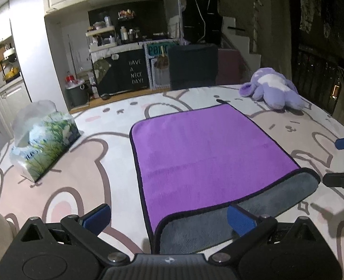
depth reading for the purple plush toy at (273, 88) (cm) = 46
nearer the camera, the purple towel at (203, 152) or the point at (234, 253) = point at (234, 253)
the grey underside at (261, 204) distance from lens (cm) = 21
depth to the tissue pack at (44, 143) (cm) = 30
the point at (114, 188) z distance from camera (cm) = 27
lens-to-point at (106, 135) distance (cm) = 40
